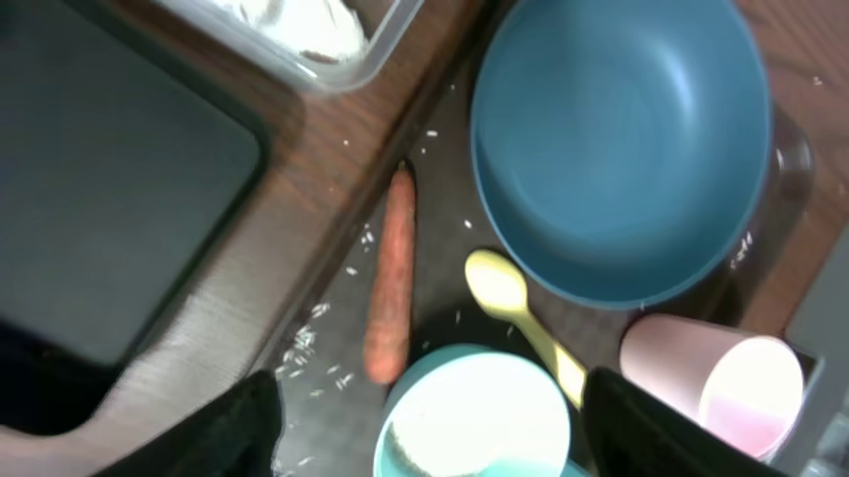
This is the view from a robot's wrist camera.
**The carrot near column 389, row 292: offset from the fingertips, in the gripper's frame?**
2.2 centimetres left, then 6.7 centimetres down, then 14.2 centimetres forward.

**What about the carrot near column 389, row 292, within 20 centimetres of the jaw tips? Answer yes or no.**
Yes.

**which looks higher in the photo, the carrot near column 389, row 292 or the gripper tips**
The carrot near column 389, row 292.

